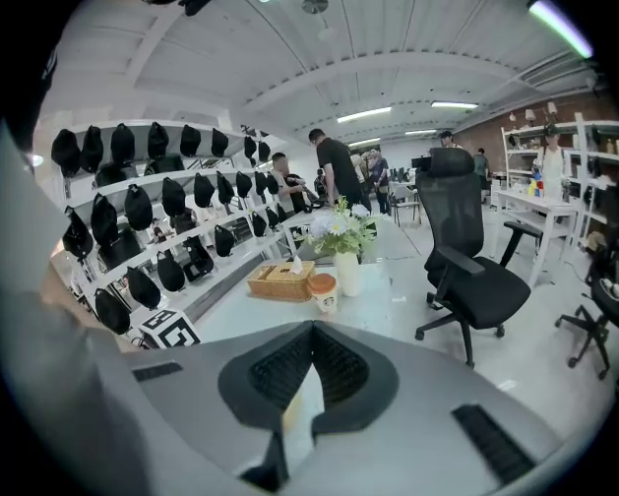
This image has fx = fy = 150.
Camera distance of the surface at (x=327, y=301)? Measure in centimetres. 41.7 cm
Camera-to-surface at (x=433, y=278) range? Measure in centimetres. 70.1 cm
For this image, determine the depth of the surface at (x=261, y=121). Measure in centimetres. 245.2 cm
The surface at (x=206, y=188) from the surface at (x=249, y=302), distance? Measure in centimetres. 87.3 cm
